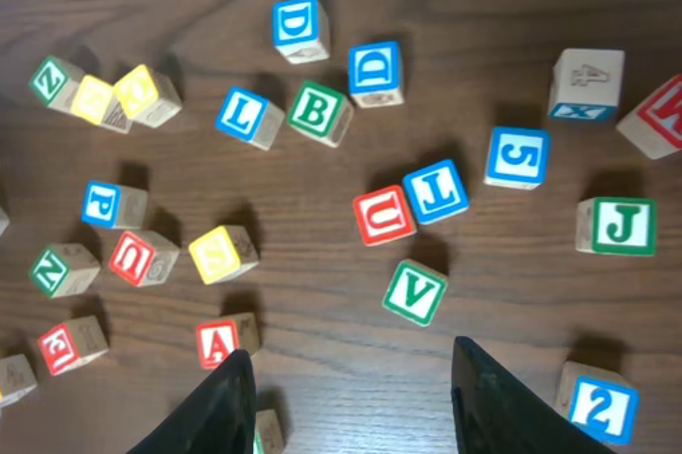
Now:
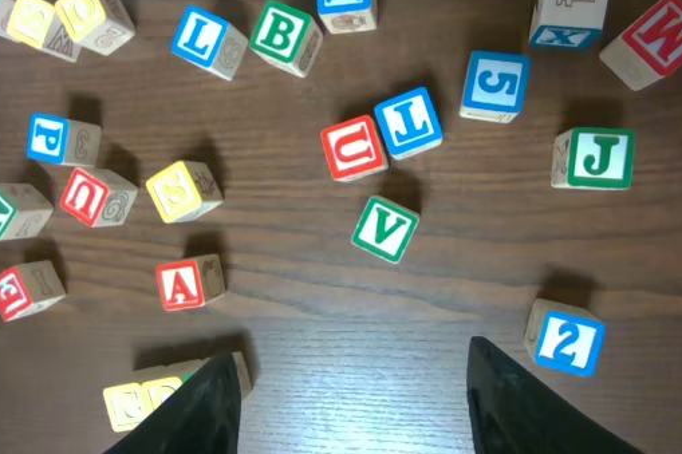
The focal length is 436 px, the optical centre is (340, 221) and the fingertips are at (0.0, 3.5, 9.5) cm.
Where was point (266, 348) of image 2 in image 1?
[299, 406]
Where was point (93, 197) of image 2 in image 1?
[139, 258]
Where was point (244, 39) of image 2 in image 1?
[281, 113]
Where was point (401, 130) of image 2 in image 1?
[429, 199]
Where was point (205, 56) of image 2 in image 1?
[246, 131]
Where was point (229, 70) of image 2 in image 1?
[267, 141]
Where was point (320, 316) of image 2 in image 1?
[352, 375]
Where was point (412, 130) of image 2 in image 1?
[439, 199]
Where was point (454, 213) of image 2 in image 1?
[482, 276]
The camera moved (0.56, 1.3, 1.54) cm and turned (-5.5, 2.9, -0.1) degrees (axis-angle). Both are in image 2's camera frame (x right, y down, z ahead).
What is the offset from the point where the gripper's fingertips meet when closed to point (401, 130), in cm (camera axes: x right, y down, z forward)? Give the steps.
Same point in image 1: (429, 199)
Lens distortion: small
Without the rotation = (429, 199) rotated by (5.5, -2.9, 0.1) degrees = (407, 157)
Disparity in y = 157 − 130 = 27 px
Pixels from centre = 157 − 221 = -64 px
Depth = (focal length × move down − pixels from centre × move ahead) ÷ disparity = (436 × 1.3 − (-64) × 1.54) ÷ 27 = (566.8 − (-98.56)) ÷ 27 = 665.36 ÷ 27 = 24.6 cm
Right of the camera = (x − centre x) × depth ÷ focal length = (401 − 340) × 24.6 ÷ 436 = 3.4 cm
Down from the camera = (y − centre y) × depth ÷ focal length = (130 − 221) × 24.6 ÷ 436 = -5.1 cm
Offset = (right, down, depth) − fingertips = (3.4, -5.1, 24.6) − (0.0, 3.5, 9.5) = (3.4, -8.6, 15.1) cm
If I closed now, would that point be between the fingertips? no
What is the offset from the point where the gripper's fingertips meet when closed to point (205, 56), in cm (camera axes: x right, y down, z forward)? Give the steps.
Same point in image 1: (246, 131)
Lens distortion: small
Without the rotation = (246, 131) rotated by (5.5, -2.9, 0.1) degrees = (220, 85)
Disparity in y = 85 − 56 = 29 px
Pixels from centre = 85 − 221 = -136 px
Depth = (focal length × move down − pixels from centre × move ahead) ÷ disparity = (436 × 1.3 − (-136) × 1.54) ÷ 29 = (566.8 − (-209.44)) ÷ 29 = 776.24 ÷ 29 = 26.8 cm
Right of the camera = (x − centre x) × depth ÷ focal length = (205 − 340) × 26.8 ÷ 436 = -8.3 cm
Down from the camera = (y − centre y) × depth ÷ focal length = (56 − 221) × 26.8 ÷ 436 = -10.1 cm
Offset = (right, down, depth) − fingertips = (-8.3, -10.1, 26.8) − (0.0, 3.5, 9.5) = (-8.3, -13.6, 17.3) cm
If I closed now, would that point be between the fingertips? no
